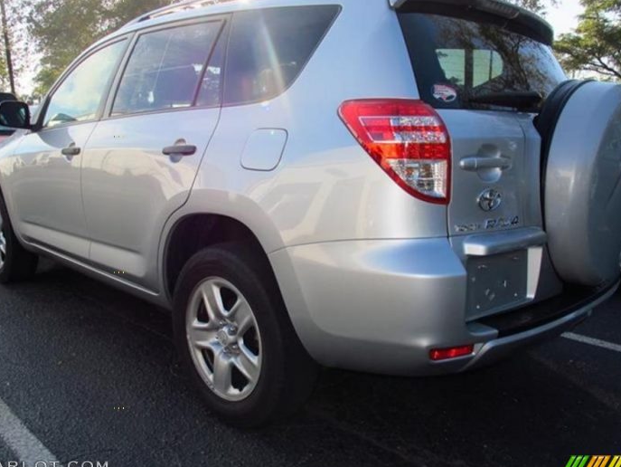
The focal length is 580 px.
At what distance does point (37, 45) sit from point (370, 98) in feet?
82.4

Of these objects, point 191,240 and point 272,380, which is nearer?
point 272,380

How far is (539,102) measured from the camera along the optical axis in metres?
2.55

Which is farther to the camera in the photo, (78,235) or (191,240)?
(78,235)

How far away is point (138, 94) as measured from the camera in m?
3.16

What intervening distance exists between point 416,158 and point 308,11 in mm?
868

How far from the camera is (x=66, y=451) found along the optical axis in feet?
7.96

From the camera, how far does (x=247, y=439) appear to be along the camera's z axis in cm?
253

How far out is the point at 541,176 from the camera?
7.76 ft

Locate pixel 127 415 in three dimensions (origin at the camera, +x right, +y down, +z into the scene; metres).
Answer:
(-0.86, 0.85, 2.70)

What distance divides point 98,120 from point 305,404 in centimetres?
200

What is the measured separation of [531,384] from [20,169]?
11.7 feet

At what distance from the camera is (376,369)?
217 centimetres

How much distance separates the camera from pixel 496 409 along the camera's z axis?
2833 millimetres

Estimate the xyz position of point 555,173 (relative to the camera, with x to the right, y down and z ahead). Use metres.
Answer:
(0.97, -0.24, 2.33)

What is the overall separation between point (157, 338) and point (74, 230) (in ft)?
2.75

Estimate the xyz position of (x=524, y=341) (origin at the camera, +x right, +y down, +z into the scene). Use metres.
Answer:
(0.80, 0.40, 2.20)

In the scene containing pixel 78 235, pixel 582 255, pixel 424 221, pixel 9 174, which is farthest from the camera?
pixel 9 174

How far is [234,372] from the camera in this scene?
263 centimetres

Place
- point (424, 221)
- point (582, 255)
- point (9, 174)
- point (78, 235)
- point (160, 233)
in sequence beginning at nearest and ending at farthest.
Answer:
1. point (424, 221)
2. point (582, 255)
3. point (160, 233)
4. point (78, 235)
5. point (9, 174)

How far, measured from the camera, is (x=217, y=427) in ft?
8.61

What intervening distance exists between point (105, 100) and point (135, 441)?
1941 millimetres

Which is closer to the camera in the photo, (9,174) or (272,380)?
(272,380)
